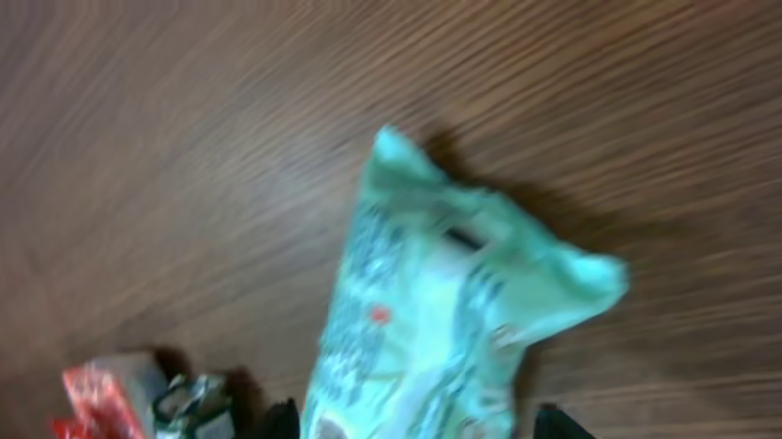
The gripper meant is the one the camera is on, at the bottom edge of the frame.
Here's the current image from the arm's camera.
Input: What is the full left/right, up/down, forward/back move of the jaws toward the crinkled teal plastic packet (meters)?
Output: right: 0.01, up: 0.02 and forward: 0.03
Input: left or right to line up w/ the package @ (193, 411)?
Output: left
Input: Measured only along the gripper's pointing direction, how far away from the fingertips is the package @ (193, 411) (meters)? Number only.
Output: 0.08
